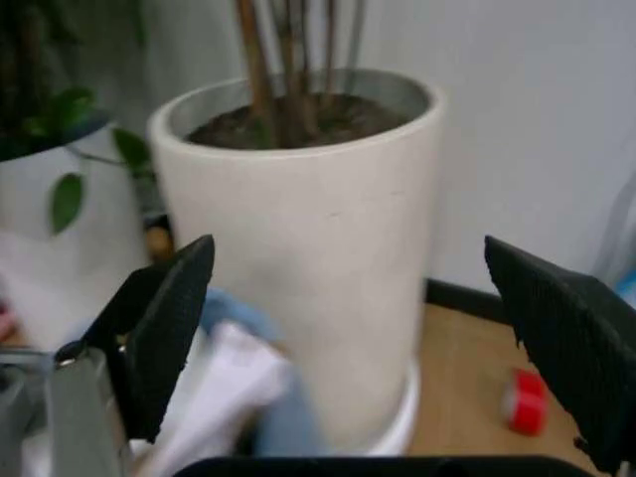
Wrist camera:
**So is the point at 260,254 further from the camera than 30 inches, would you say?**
no

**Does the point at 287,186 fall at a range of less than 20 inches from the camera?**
yes

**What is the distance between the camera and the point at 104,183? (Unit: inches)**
Estimated at 30.9 inches.

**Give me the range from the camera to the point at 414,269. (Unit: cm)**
The camera is 42.8 centimeters from the point at 414,269.

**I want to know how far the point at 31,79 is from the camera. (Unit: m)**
It's 0.690 meters away.

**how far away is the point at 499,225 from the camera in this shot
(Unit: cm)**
Close to 76.1 centimeters.

